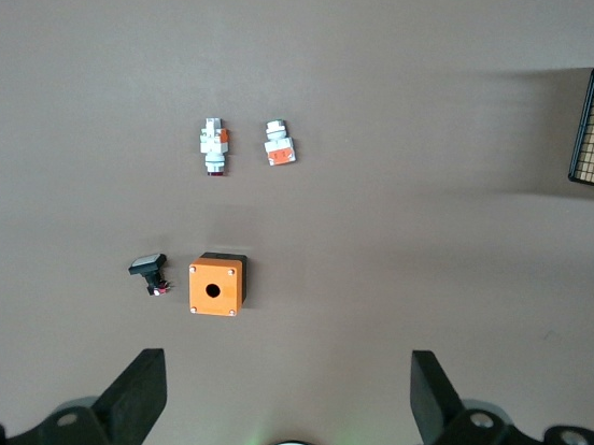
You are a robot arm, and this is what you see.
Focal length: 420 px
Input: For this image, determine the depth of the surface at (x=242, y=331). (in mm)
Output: The camera is separated from the surface at (x=242, y=331) by 702mm.
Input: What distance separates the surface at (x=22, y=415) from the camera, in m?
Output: Looking through the camera, the surface at (x=22, y=415) is about 0.792m away.
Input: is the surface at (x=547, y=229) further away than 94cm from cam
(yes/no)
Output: No.
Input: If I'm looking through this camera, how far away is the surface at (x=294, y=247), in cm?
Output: Seen from the camera, the surface at (x=294, y=247) lies at a depth of 65.9cm.
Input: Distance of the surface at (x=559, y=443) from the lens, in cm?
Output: From where the picture was taken, the surface at (x=559, y=443) is about 9.2cm away.
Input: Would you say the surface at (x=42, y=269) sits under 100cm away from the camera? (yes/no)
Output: Yes.
